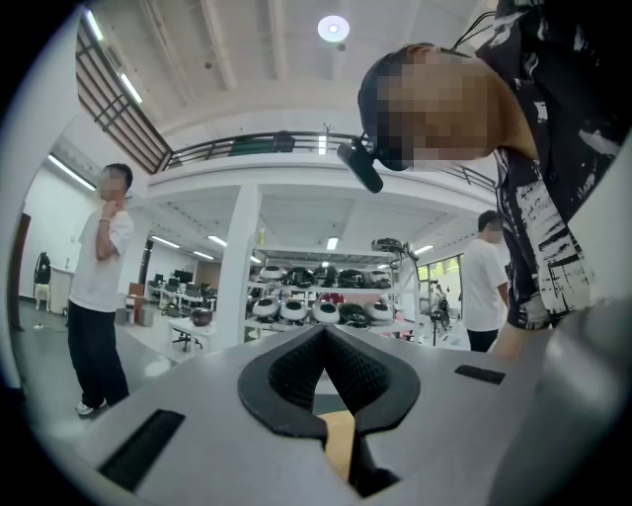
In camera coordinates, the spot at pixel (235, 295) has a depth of 145.0 centimetres.
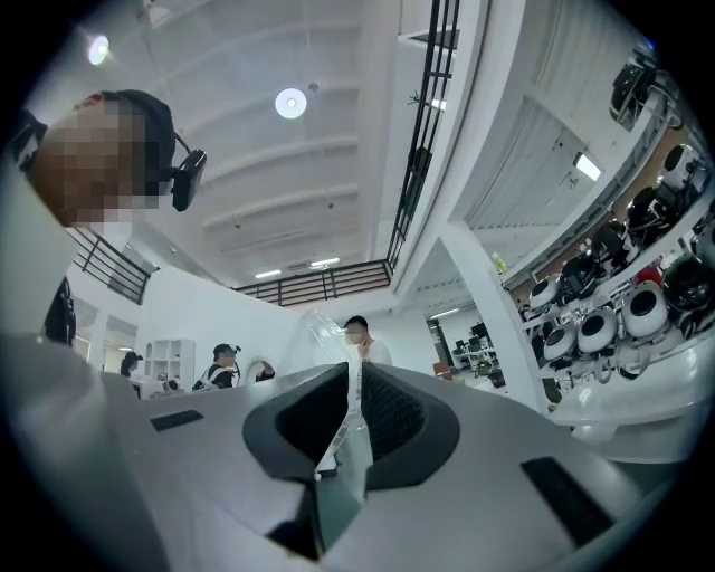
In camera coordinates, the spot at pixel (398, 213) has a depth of 333.0 centimetres.
